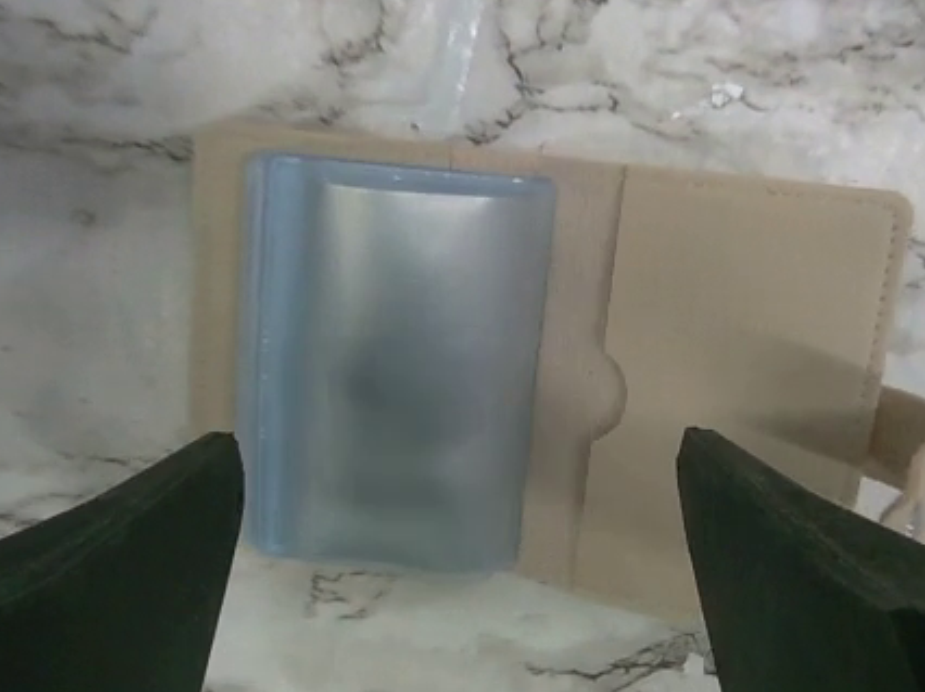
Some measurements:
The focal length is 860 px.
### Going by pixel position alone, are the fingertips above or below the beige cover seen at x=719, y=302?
below

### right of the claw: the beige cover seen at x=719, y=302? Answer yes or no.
yes

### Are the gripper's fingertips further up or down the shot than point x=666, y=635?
up

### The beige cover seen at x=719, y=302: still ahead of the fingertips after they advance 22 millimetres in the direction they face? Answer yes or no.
yes

